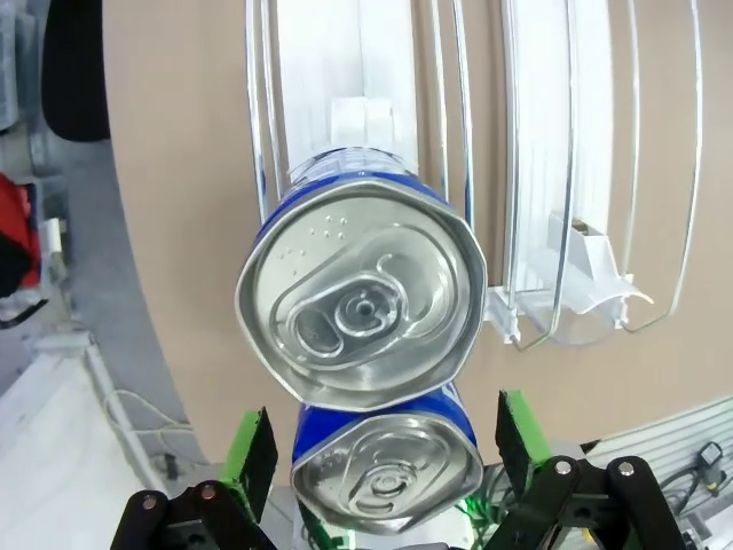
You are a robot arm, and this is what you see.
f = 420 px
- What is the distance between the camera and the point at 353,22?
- 0.173 metres
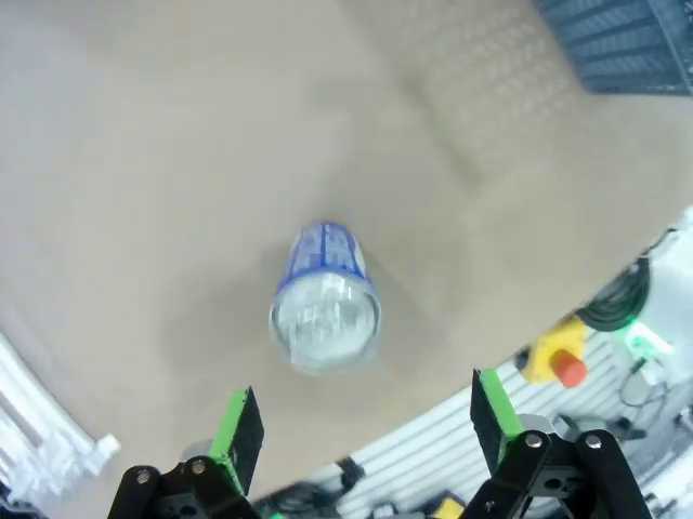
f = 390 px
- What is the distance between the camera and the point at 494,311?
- 0.322 metres
